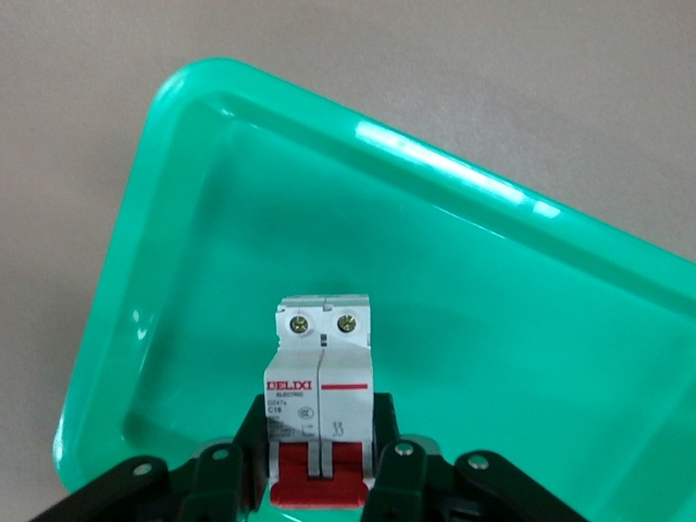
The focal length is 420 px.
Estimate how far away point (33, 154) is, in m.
0.232
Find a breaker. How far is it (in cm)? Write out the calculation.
Location: (318, 390)
Edges: (265, 401), (372, 401)
Apparent size = 372 - 265 = 107 px
Real size ≈ 3.5 cm
Distance from the camera = focal length * real size / apparent size = 420 * 3.5 / 107 = 13.7 cm
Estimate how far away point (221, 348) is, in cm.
24.5
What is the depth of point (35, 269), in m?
0.247
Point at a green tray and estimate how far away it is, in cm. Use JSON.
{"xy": [535, 328], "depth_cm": 22.5}
